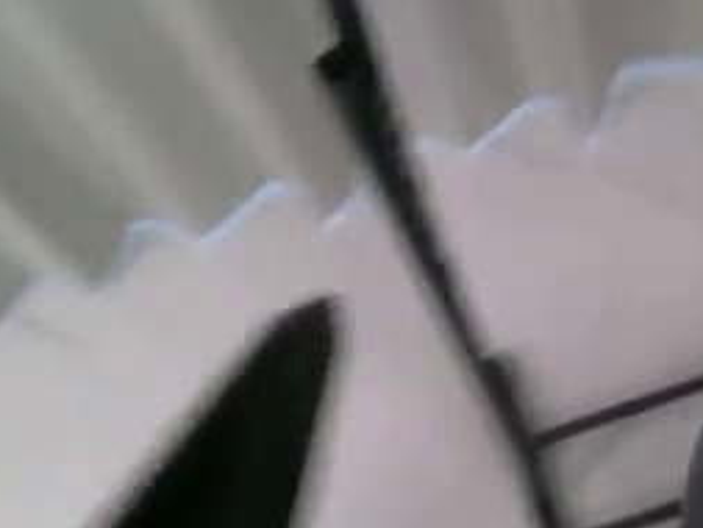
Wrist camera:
> Relative to the camera, is pixel [537, 471] nearer than pixel [220, 93]?
Yes.
> Length of the straight line joining pixel [559, 245] and pixel [159, 184]? Reply in plain English.
Straight line: 59 cm.
> Distance of pixel [493, 351] from the lens? Reply in plain English.
123 cm or so.
> What's the distance to pixel [559, 245] from the camera position? Reply in plain English.
Roughly 130 cm.
> Where along the depth axis is pixel [51, 309], counting from the camera? Reply in plain English.
150 cm or so.
> Need depth of pixel [159, 184] from the camera. Reply in plain English.
Estimated at 140 cm.
> How far is pixel [671, 182] from me, looking through this camera? Reply in plain English.
Somewhere near 130 cm.
